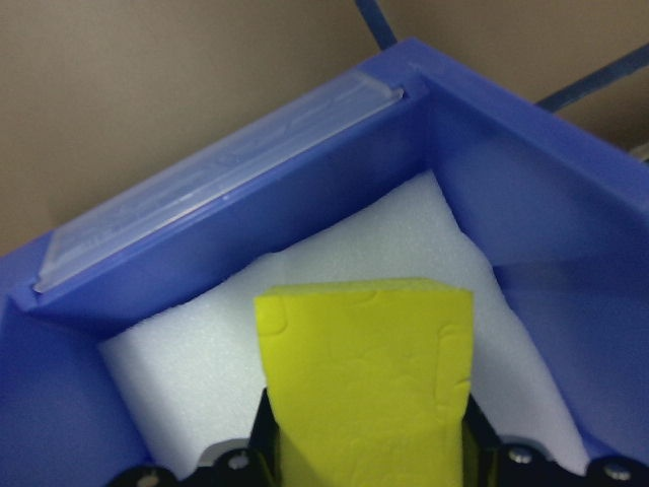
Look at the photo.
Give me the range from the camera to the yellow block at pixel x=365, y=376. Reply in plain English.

Looks like 12.7 centimetres.

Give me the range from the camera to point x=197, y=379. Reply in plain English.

Looks like 20.9 centimetres.

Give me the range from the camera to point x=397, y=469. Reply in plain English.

Looks like 12.9 centimetres.

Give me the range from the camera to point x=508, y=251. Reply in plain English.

Looks like 18.1 centimetres.

